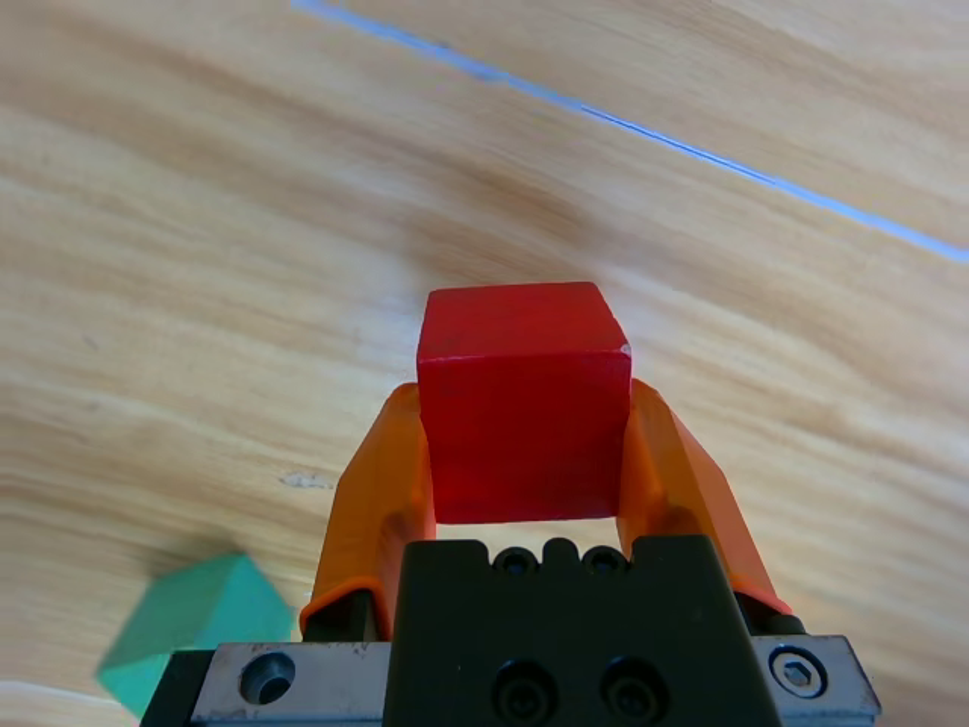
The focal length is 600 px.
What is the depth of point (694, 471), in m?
0.100
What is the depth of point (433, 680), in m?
0.063
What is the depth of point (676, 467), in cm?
10.2
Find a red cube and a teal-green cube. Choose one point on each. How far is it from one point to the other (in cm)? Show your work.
Red cube: pixel (523, 364), depth ~ 10.8 cm
Teal-green cube: pixel (217, 602), depth ~ 19.6 cm
Gap in the image plane ~ 12.3 cm
Depth gap = 19.6 - 10.8 = 8.8 cm
Straight-line distance = sqrt(gap in the image plane**2 + depth gap**2) = sqrt(12.3**2 + 8.8**2) = 15.1 cm
